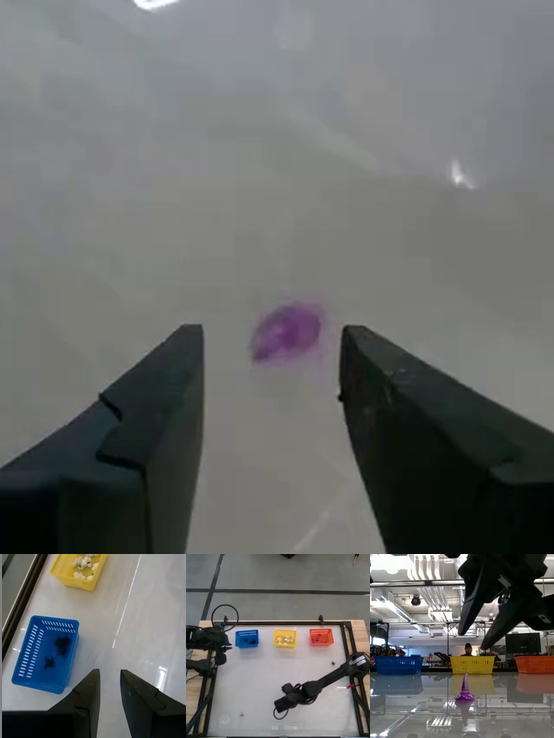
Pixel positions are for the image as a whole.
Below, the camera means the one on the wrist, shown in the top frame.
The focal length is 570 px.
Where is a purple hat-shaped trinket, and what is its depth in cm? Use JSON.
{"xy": [286, 333], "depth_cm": 16.9}
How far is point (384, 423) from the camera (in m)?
0.09
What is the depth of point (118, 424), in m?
0.07
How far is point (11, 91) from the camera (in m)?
0.20
